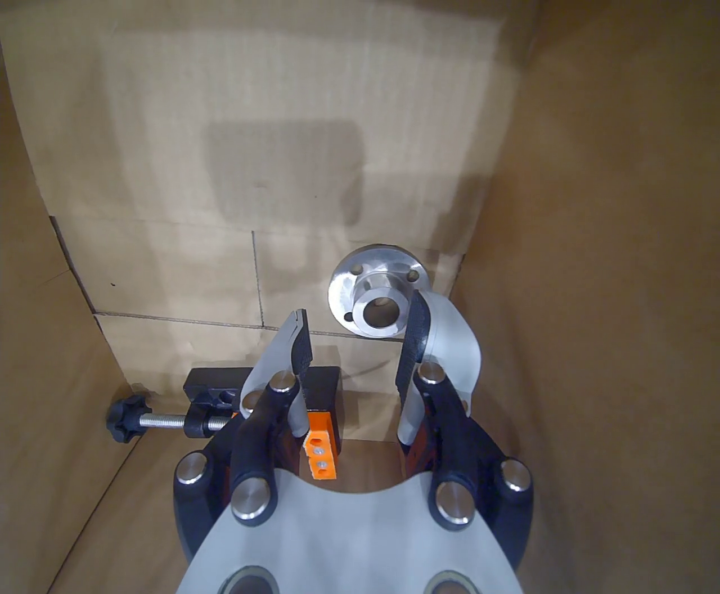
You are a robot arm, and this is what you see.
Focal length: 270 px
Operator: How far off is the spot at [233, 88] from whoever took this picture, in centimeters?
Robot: The depth is 12.4cm.
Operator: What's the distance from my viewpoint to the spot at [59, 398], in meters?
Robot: Depth: 0.164m.
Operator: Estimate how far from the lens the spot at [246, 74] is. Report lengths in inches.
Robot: Maybe 4.8in.
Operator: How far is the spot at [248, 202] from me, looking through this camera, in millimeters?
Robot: It's about 153mm away.
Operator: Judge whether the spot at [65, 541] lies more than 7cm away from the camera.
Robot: Yes
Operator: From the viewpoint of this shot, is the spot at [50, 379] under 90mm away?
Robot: No
